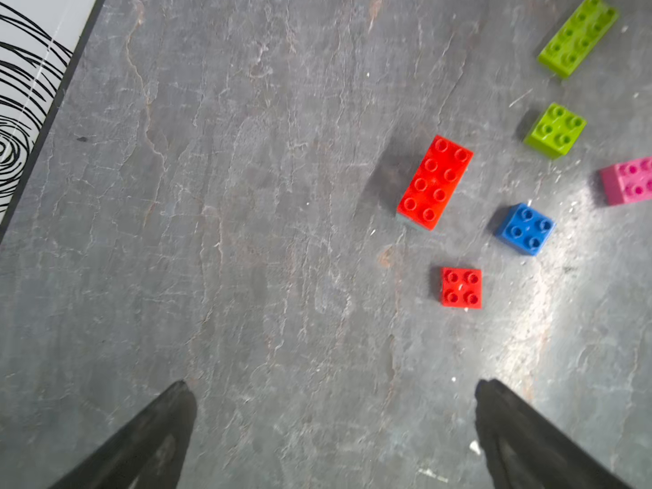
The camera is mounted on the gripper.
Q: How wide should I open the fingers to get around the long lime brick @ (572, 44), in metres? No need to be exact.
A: 0.03m
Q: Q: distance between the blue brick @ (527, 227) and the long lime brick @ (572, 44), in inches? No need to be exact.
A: 6in
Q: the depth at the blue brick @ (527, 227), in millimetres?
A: 255mm
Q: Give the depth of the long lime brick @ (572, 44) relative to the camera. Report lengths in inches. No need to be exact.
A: 11in
